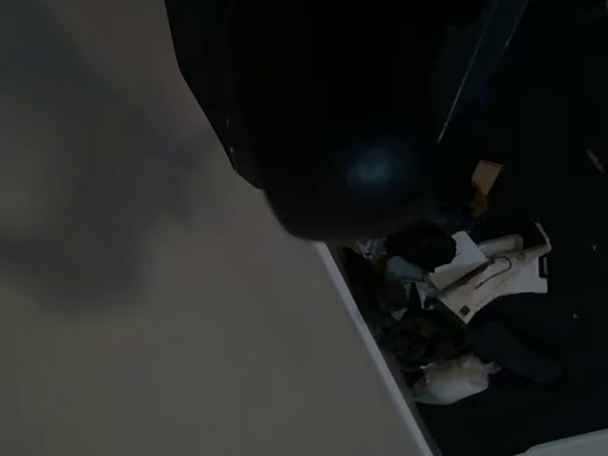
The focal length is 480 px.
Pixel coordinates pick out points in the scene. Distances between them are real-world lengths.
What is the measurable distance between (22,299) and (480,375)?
0.73 metres

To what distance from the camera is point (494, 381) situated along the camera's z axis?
79.9 centimetres

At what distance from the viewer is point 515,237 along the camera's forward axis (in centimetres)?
70.7

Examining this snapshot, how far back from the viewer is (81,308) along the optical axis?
0.613ft

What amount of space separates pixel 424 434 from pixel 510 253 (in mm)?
339

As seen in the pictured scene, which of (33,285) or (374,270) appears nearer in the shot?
(33,285)

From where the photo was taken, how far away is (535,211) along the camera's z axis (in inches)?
27.50

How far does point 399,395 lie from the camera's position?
73.9cm

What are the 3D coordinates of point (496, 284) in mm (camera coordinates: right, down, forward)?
(278, 82, 704)

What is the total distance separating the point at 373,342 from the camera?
0.70 m

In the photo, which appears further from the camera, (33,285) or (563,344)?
(563,344)

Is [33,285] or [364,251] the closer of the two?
[33,285]

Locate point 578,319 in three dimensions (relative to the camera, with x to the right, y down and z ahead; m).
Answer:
(0.429, 0.143, 0.761)

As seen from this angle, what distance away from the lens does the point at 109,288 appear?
207 mm

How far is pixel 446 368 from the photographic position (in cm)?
75.6

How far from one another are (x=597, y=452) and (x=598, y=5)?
0.74 meters

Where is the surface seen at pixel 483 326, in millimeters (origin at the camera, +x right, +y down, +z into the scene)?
(275, 152, 745)

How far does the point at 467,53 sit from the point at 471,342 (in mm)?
746

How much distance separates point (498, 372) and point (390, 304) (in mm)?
252

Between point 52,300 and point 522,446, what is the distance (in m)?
0.92

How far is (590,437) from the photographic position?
0.85 meters
